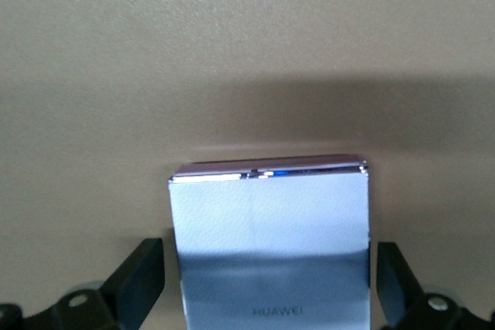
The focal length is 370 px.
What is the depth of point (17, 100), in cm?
14.4
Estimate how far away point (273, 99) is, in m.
0.143
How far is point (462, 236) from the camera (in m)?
0.152
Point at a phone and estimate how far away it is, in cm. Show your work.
Pixel: (271, 231)
Edge pixels: (177, 251), (368, 248)
Span in pixels = sqrt((368 - 177)^2 + (251 - 248)^2) = 191 px
Real span: about 7.2 cm
Depth = focal length * real span / span in pixels = 370 * 7.2 / 191 = 13.9 cm
